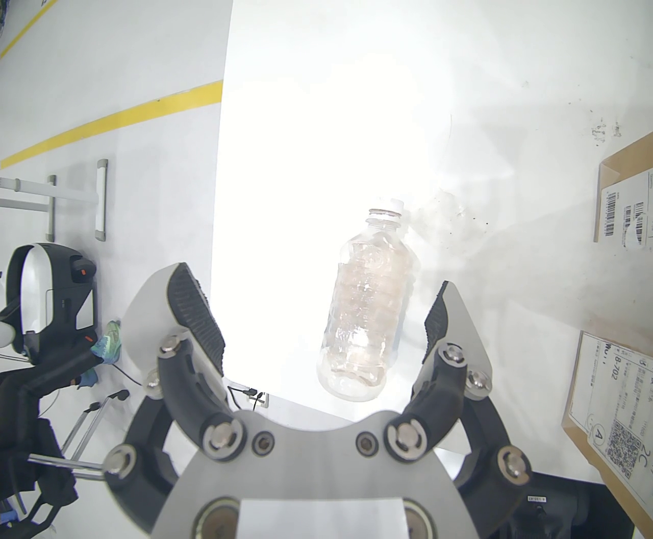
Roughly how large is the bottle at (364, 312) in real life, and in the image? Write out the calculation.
True span ≈ 17.9 cm
Edges: (346, 399), (388, 201)
Span in pixels = sqrt((388 - 346)^2 + (399 - 201)^2) = 202 px
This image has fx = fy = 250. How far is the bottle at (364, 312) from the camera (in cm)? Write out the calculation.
Depth = focal length * true span / span in pixels = 250 * 17.9 / 202 = 22.2 cm
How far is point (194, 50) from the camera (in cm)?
111.7
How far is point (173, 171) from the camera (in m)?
1.17
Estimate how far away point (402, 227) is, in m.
0.25
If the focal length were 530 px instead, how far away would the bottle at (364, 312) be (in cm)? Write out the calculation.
Depth = focal length * true span / span in pixels = 530 * 17.9 / 202 = 47.0 cm
